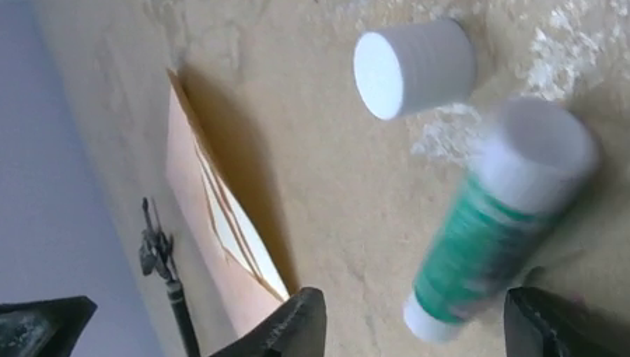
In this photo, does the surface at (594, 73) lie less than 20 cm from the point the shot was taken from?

yes

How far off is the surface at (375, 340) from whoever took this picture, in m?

Estimated at 0.227 m.

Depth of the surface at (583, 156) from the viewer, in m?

Depth: 0.108 m.

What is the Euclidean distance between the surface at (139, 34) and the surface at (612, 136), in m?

They're about 0.348 m apart.

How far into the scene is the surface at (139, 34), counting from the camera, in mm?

It's roughly 406 mm from the lens.

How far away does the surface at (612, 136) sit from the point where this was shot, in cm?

The depth is 10.7 cm.

